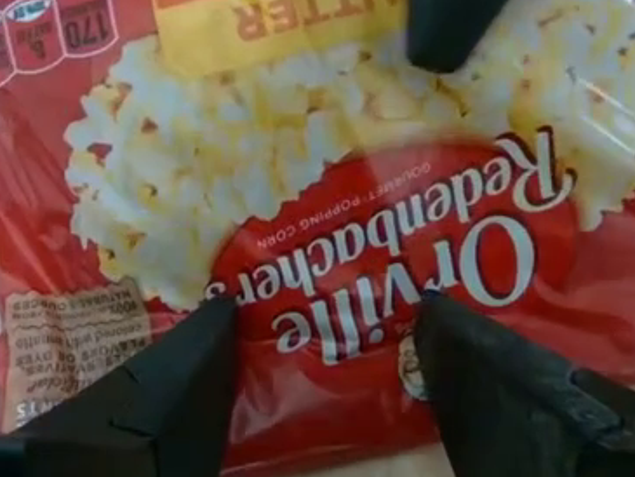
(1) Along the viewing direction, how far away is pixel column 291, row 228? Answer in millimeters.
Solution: Roughly 99 millimeters from the viewpoint.
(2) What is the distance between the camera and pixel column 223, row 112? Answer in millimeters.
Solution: Roughly 98 millimeters.
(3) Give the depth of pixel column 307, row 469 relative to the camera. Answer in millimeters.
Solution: About 94 millimeters from the camera.
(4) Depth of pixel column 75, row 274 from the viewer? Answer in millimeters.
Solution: Estimated at 98 millimeters.
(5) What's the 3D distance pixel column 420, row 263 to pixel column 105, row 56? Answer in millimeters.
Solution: I get 67 millimeters.
